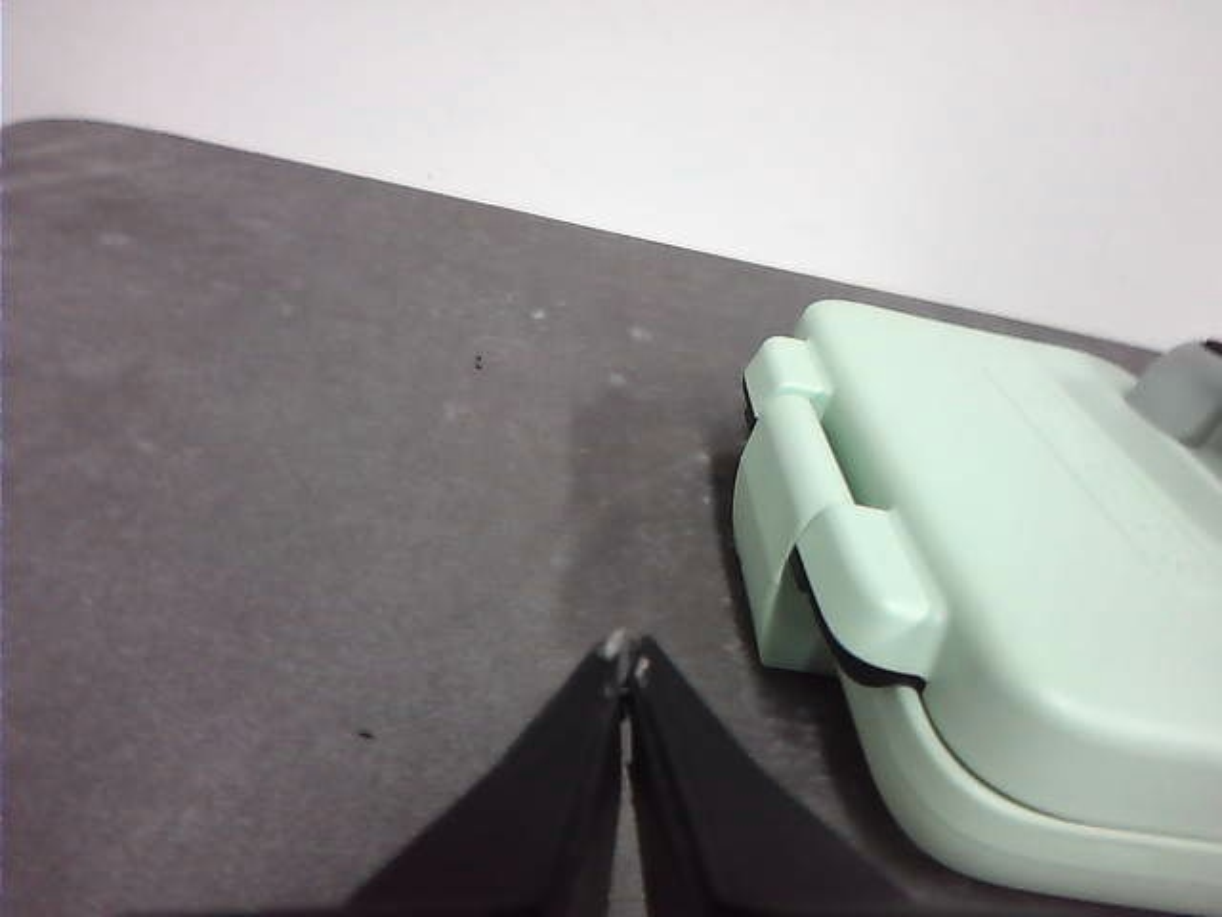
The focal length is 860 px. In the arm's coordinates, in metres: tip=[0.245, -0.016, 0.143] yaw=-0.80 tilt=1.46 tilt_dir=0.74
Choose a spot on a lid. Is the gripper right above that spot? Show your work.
Lid: pixel (1054, 511)
Where the gripper would land: below the picture
Offset right in the picture ≈ 0.142 m
Offset up in the picture ≈ 0.137 m
Picture right, in the arm's axes = (cos(yaw), sin(yaw)) = (cos(-0.80), sin(-0.80)) = (0.697, -0.717)
Picture up, in the arm's axes = (-sin(yaw), cos(yaw)) = (0.717, 0.697)
Move = offset right * picture right + offset up * picture up = 0.142 * (0.697, -0.717) + 0.137 * (0.717, 0.697) = (0.197, -0.006) m
Goal = tip + move = (0.245, -0.016) + (0.197, -0.006) = (0.442, -0.022) m
Length of the move = sqrt(0.197^2 + (-0.006)^2) = 0.197 m
Lined up (within 0.02 m)? 0.197 >= 0.02, so no
